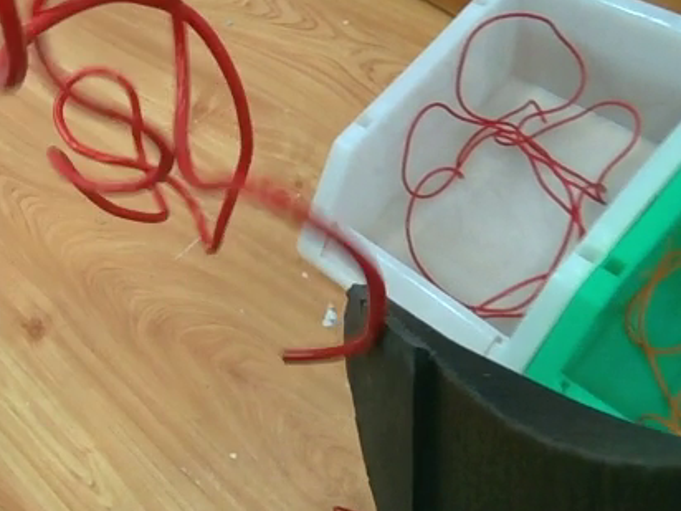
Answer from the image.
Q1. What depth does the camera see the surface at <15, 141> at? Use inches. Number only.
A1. 18.4

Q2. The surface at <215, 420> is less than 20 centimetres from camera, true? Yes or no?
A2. no

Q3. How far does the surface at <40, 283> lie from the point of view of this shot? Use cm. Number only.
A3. 41.2

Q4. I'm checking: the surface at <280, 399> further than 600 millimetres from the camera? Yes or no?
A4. no

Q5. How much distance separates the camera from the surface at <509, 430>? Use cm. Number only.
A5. 8.0

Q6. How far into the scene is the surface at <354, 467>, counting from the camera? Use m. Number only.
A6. 0.349

